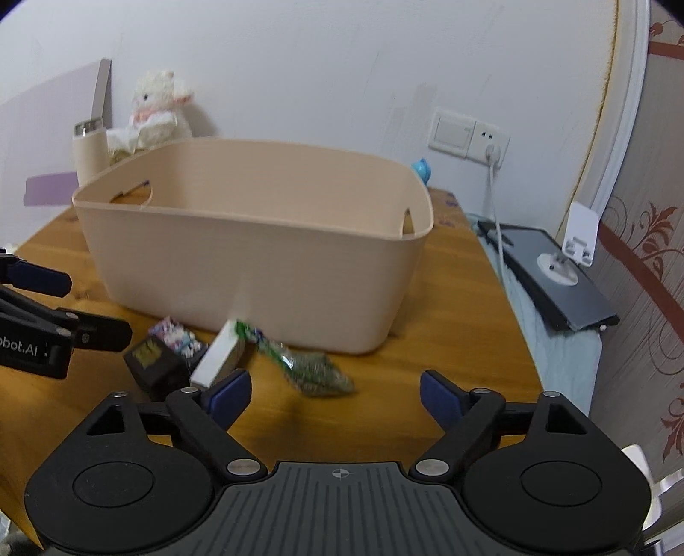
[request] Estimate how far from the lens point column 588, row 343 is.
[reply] 466 mm.
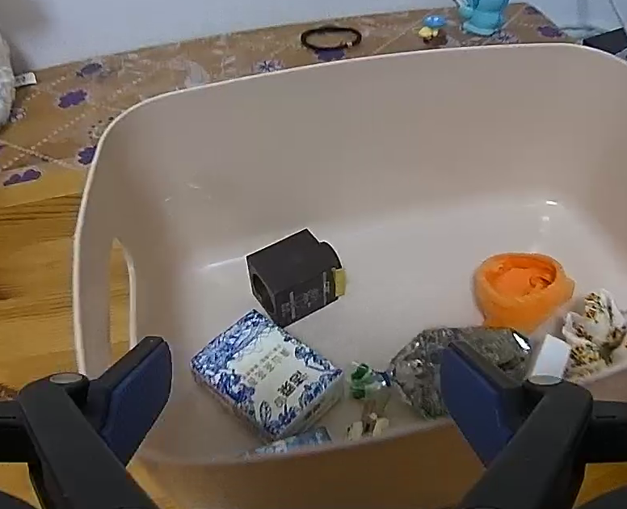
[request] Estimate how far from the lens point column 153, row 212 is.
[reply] 329 mm.
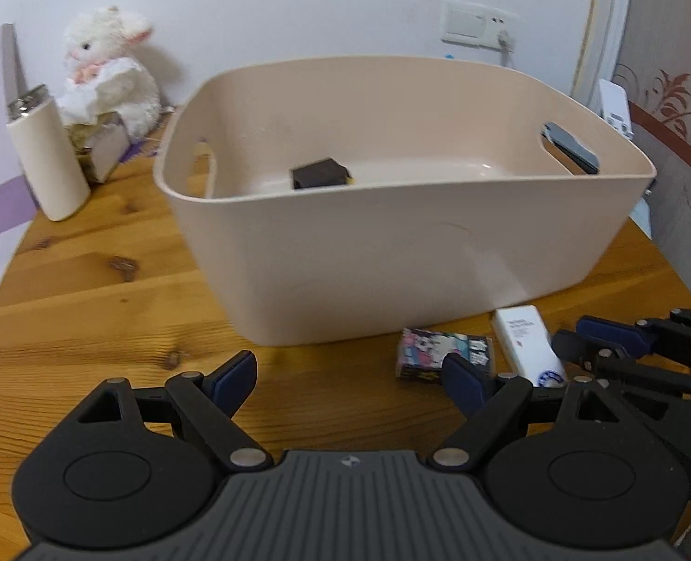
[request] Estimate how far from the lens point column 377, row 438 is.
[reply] 174 mm.
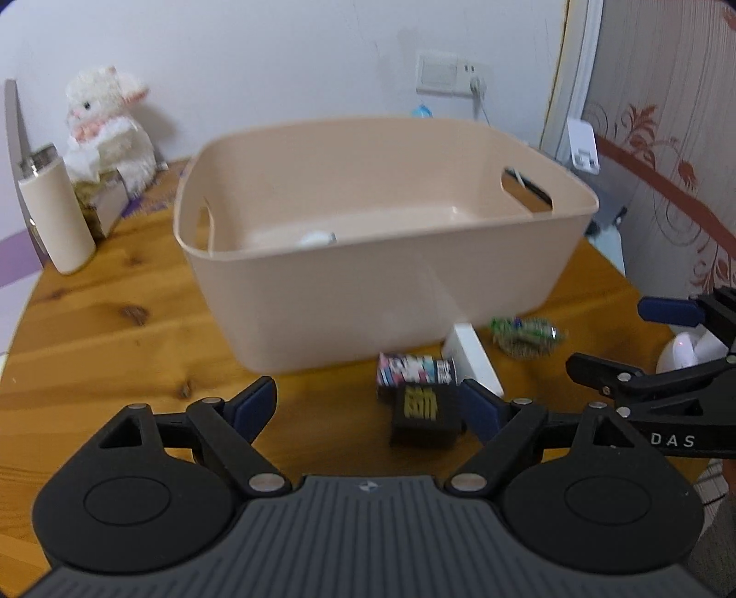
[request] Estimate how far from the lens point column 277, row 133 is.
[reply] 293 mm.
